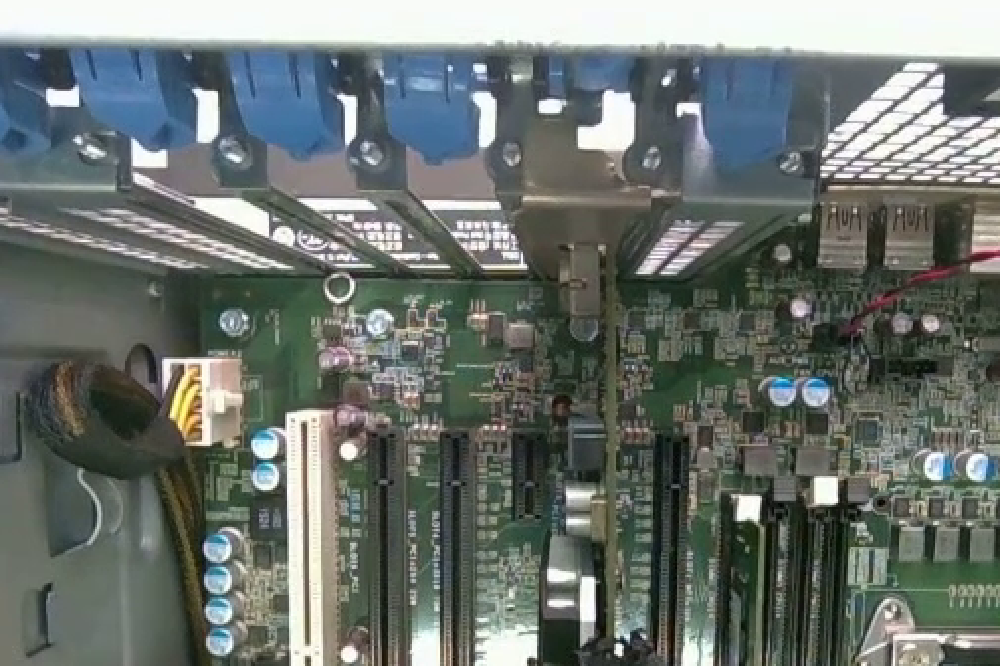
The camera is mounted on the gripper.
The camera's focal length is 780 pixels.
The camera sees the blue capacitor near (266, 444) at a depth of 0.218 meters.
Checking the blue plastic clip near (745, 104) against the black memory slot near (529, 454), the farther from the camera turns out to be the black memory slot.
